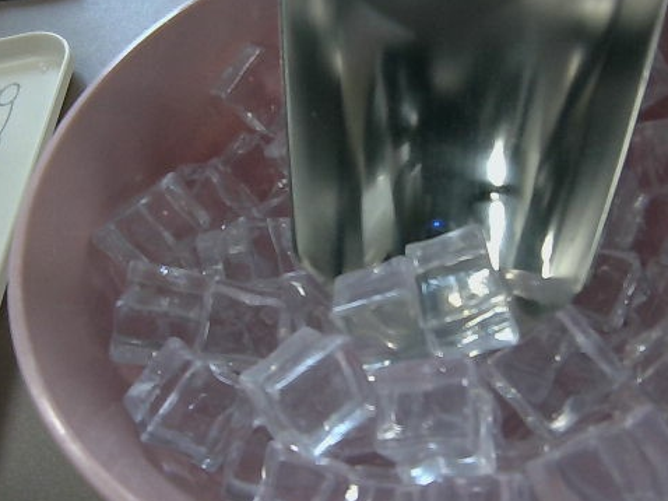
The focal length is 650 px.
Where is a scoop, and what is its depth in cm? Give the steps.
Pixel: (468, 86)
Opposite edges: (285, 98), (642, 98)
Size in pixels = 642 - 285 = 357 px
True size ≈ 9.0 cm
Depth = focal length × true size / size in pixels = 650 × 9.0 / 357 = 16.4 cm
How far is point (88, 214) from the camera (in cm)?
20.2
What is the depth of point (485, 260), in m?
0.153
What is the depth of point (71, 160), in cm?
19.8
